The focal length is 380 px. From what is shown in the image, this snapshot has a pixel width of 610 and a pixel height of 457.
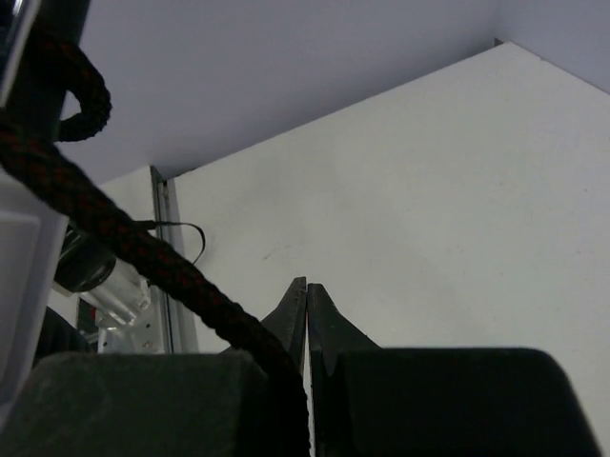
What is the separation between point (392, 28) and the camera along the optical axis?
66.4 centimetres

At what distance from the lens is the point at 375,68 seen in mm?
703

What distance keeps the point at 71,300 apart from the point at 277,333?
0.583 m

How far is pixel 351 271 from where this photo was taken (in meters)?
0.477

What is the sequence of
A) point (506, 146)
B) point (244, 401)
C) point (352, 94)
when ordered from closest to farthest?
point (244, 401) < point (506, 146) < point (352, 94)

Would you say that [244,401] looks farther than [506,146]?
No

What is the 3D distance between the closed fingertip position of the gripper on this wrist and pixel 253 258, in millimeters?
387

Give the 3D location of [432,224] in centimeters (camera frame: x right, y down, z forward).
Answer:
(16.2, -0.9, 49.5)

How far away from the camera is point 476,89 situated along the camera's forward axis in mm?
646

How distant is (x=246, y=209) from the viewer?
591mm

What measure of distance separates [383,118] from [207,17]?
0.324m

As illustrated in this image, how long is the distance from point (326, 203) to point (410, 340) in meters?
0.238

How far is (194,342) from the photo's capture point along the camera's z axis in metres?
0.466

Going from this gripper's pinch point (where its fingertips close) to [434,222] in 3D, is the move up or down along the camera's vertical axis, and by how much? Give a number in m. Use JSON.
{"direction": "up", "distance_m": 0.035}

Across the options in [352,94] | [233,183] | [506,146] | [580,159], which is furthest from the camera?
[352,94]

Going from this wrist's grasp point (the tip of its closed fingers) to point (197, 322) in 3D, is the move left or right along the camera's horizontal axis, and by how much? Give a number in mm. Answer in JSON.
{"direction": "left", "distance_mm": 143}

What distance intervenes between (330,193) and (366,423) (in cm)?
54.6

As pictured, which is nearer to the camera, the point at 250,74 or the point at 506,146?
the point at 506,146

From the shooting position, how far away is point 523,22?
0.664 meters

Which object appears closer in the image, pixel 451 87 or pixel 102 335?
pixel 102 335

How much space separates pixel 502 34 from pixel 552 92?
20.4 cm

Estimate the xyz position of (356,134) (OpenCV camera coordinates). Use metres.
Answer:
(0.081, -0.166, 0.643)

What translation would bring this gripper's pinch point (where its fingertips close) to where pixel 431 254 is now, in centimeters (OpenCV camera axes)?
(15.3, 0.6, 31.8)

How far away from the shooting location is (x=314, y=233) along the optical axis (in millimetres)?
530

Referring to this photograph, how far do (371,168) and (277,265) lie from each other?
0.212 metres

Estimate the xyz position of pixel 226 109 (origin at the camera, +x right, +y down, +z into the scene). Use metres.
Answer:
(-0.150, -0.218, 0.671)

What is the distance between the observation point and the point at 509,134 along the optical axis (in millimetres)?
563
